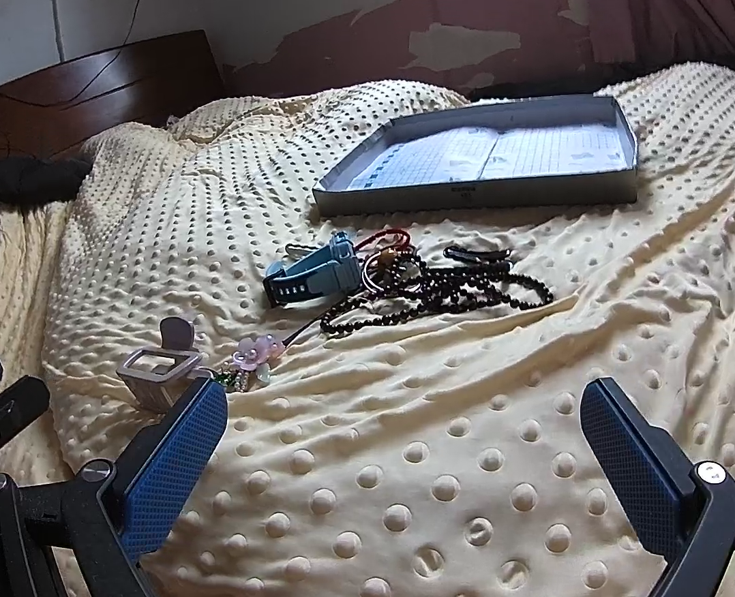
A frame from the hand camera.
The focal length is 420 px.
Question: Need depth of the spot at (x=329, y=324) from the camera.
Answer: approx. 10.8 in

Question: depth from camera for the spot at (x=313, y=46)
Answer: approx. 53.8 in

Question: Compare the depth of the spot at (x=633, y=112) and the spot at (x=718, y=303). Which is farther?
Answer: the spot at (x=633, y=112)

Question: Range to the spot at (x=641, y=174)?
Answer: approx. 13.4 in

